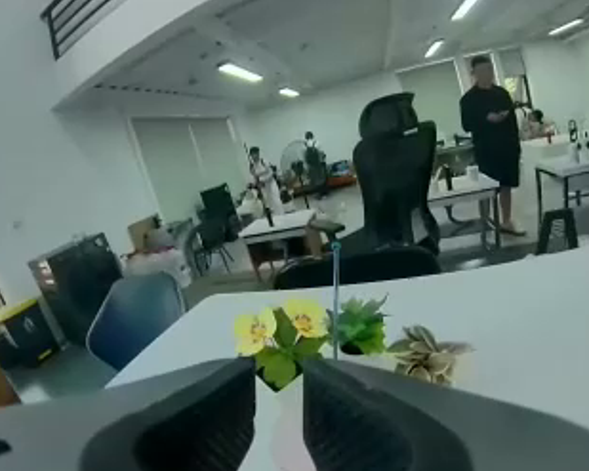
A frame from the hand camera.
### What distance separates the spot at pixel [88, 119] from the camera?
2.92 m

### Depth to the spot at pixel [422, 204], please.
1.29 m

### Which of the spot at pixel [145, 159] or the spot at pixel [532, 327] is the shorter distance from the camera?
the spot at pixel [532, 327]

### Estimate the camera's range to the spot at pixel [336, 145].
5.52 m

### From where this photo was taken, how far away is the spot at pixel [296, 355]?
0.28 m

